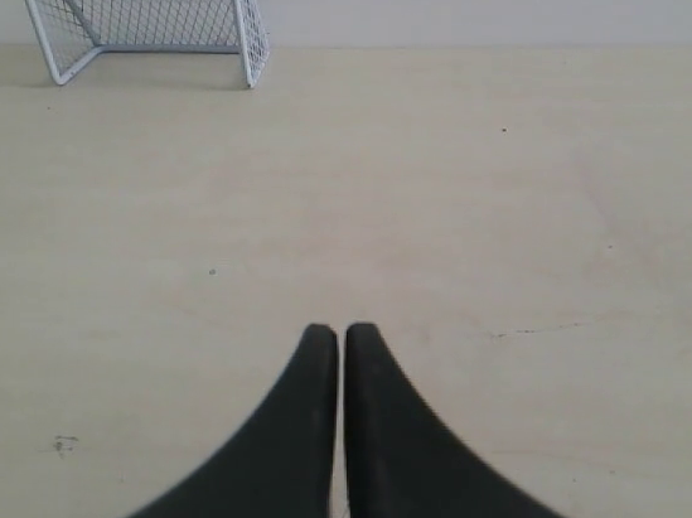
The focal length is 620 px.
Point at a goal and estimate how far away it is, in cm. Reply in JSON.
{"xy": [150, 0], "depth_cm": 63.7}
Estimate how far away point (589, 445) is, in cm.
28.8
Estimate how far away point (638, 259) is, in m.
0.38
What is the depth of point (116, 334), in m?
0.35
